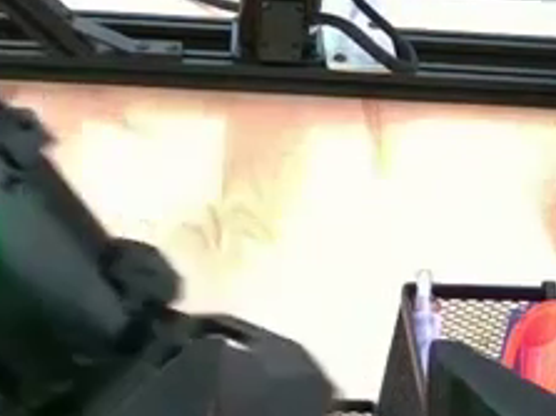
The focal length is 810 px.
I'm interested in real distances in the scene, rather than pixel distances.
| the spot at (335,262) / the spot at (522,302) distance | 16.3 centimetres |
| the spot at (260,240) observed depth | 43.9 centimetres |
| 3D dist the spot at (228,220) to the spot at (367,317) | 9.9 centimetres |
| point-to-point distance the spot at (464,118)–the spot at (260,240) | 19.3 centimetres |
| the spot at (464,118) observed depth | 55.2 centimetres |
